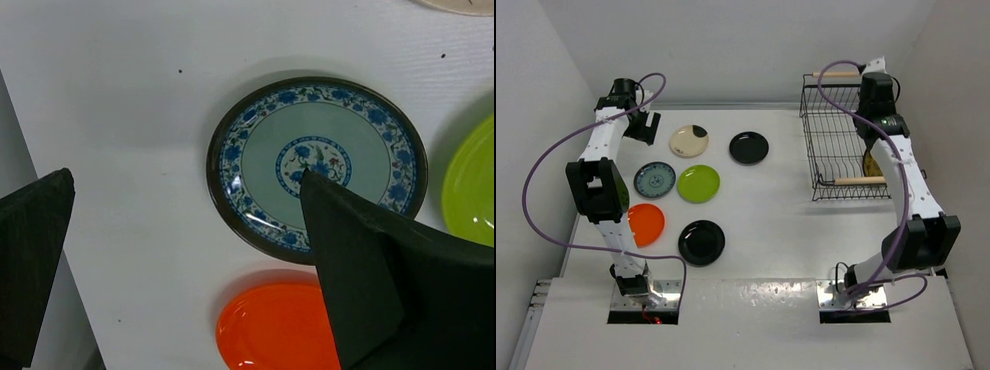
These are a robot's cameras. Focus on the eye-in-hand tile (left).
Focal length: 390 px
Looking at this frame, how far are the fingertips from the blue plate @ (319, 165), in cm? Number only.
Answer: 16.4
